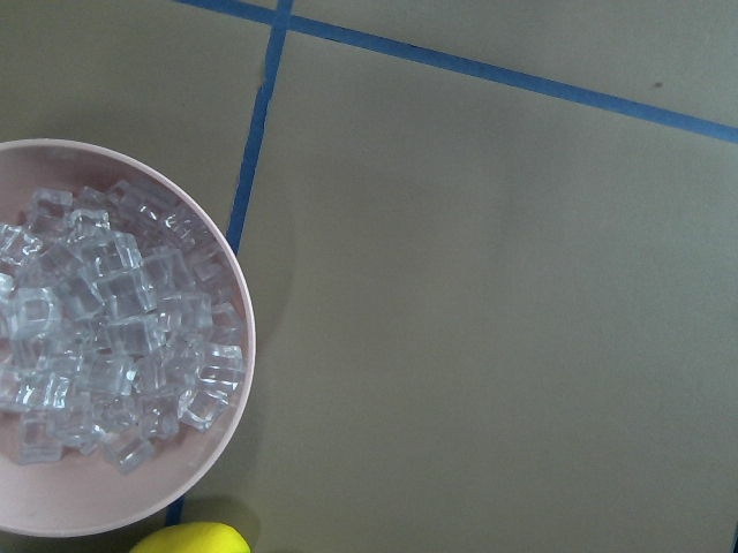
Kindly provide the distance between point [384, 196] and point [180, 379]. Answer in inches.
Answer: I get 7 inches.
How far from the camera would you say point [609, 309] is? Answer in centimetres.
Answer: That's 38 centimetres.
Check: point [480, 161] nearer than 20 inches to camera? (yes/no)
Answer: Yes
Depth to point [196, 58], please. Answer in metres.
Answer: I'd estimate 0.35 metres.
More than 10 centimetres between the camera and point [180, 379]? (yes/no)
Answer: Yes
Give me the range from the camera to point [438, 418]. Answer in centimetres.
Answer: About 38 centimetres.
